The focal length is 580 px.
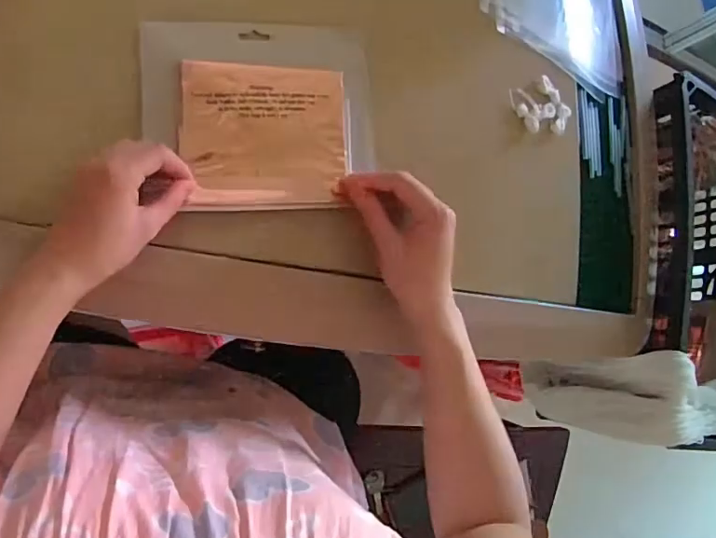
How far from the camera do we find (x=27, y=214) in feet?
1.23

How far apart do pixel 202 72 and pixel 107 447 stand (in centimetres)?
29.4

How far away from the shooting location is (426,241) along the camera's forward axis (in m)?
0.42

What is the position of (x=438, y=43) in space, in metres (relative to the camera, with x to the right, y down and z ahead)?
(0.089, -0.213, 0.528)

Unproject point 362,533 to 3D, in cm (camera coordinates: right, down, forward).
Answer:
(1.2, 15.8, 32.1)

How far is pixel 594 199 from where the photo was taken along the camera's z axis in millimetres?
610

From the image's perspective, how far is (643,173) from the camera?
64.1 cm

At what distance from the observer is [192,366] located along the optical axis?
562 mm

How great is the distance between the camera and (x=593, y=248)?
604 millimetres

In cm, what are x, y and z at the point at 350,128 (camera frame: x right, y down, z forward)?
(-0.4, -11.8, 48.1)

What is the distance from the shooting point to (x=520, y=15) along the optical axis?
57.6 centimetres

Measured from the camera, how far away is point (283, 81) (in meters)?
0.45

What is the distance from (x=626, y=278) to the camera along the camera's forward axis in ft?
2.04
